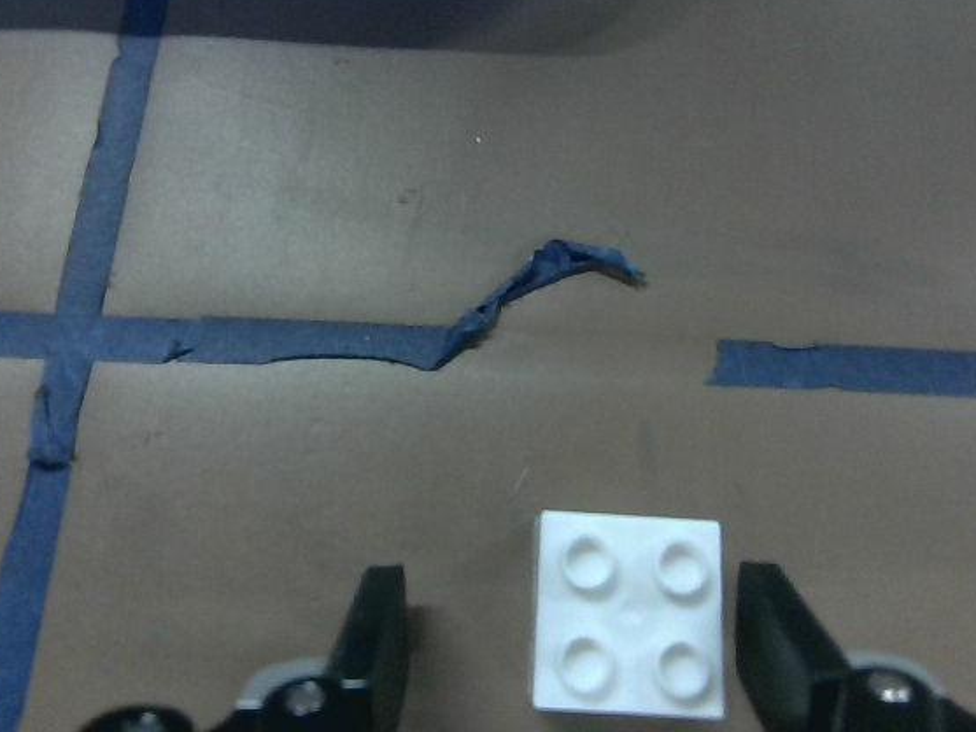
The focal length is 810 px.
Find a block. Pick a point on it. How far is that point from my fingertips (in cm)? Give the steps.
Where the fingertips would meet: at (569, 605), depth ≈ 16.0 cm
Block: at (629, 584), depth ≈ 14.2 cm
Forward = object depth − fingertip depth = 14.2 − 16.0 = -1.8 cm
Right of the fingertips ≈ 0.9 cm
Down from the fingertips ≈ -1.0 cm
Total distance = √(forward² + right² + down²) = √((-1.8)² + 0.9² + (-1.0)²) = 2.2 cm
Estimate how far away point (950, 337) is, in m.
0.176
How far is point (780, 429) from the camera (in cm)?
16.9
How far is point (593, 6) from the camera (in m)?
0.201
